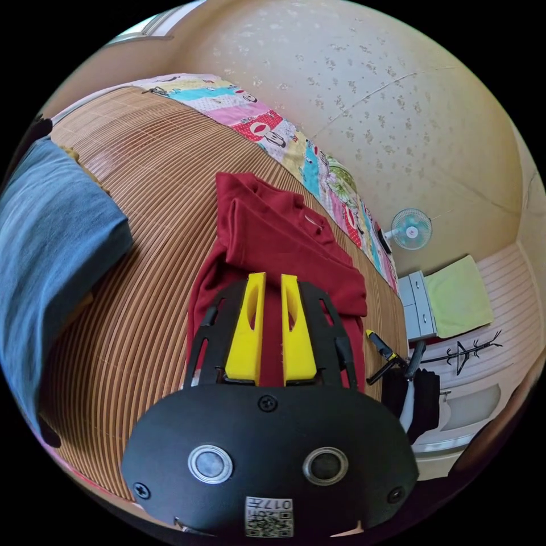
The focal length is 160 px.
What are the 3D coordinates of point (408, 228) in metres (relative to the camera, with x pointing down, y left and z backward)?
(-0.433, -1.151, -1.075)

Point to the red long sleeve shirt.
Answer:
(285, 251)

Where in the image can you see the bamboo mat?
[148,188]

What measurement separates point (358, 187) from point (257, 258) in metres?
1.445

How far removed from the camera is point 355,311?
425 millimetres

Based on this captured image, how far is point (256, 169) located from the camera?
38.9 centimetres

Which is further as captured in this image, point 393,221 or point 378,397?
point 393,221

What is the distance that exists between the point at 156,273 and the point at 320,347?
0.680 ft

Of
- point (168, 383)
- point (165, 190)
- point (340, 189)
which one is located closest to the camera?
point (168, 383)

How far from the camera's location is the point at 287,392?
4.9 centimetres

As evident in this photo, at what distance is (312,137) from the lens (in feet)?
2.999

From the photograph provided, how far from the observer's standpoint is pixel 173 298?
18.1cm

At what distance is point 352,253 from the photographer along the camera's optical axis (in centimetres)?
65.4

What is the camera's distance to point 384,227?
4.757 ft

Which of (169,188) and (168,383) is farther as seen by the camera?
(169,188)

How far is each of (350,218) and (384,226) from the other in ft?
3.171

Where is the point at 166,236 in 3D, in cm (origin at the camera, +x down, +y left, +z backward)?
(-5.9, 15.7, -19.3)

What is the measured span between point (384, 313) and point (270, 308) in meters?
0.741

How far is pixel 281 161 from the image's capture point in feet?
1.607
